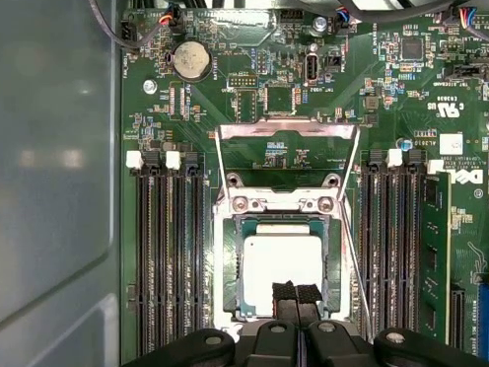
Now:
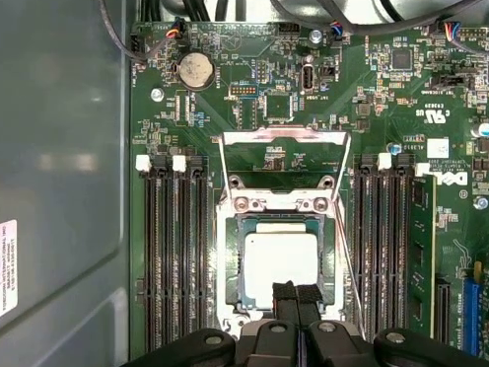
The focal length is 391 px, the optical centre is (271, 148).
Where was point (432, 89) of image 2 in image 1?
[445, 80]
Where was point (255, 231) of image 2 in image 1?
[255, 233]
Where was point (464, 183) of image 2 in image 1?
[480, 181]
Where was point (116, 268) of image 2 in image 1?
[106, 273]
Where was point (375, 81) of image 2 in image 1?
[383, 72]
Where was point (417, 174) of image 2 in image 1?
[429, 171]
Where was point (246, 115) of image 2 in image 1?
[246, 109]
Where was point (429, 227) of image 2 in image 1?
[443, 229]
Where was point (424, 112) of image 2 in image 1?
[436, 106]
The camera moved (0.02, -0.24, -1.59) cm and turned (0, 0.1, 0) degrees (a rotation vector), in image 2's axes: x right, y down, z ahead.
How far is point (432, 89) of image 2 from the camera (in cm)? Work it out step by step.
Same point in image 1: (445, 80)
Lens distortion: small
With the camera's turn undone = (445, 80) rotated by (0, -0.1, 0) degrees = (444, 80)
Shift in x = 444 - 432 = 12 px
Pixels from centre = 444 - 271 = 173 px
Depth = (focal length * move right - pixels from centre * move ahead) / shift = (391 * 0.02 - 173 * (-1.59)) / 12 = (7.82 - (-275.07)) / 12 = 282.89 / 12 = 23.6 cm
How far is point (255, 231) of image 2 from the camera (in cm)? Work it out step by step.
Same point in image 1: (255, 233)
Lens distortion: small
With the camera's turn undone = (255, 233) rotated by (0, -0.1, 0) degrees = (254, 233)
Shift in y = 233 - 231 = 2 px, too small to triangulate
Estimated depth: about 22.7 cm
